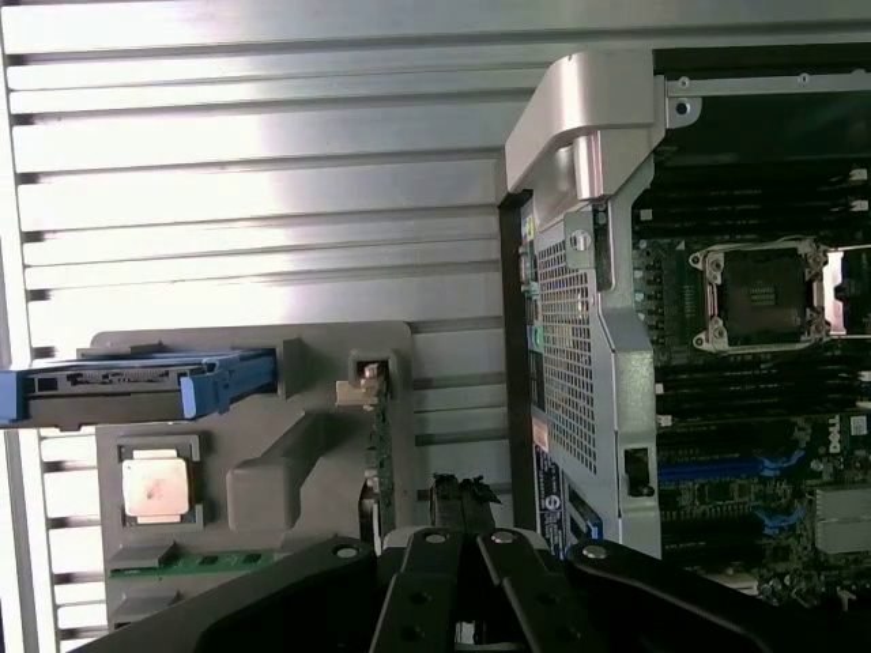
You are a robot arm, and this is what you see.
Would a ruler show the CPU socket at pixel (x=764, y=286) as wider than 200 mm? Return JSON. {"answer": false}
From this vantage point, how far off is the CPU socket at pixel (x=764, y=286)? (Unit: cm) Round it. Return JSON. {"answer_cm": 37}
